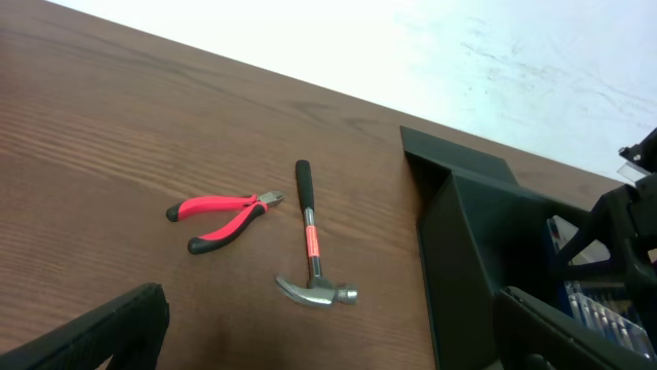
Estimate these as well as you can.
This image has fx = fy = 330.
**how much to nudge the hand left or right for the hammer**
0.6 cm left.

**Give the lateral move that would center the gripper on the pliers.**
7.2 cm left.

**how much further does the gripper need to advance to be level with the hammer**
13.1 cm.

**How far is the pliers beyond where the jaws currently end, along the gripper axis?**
20.5 cm.

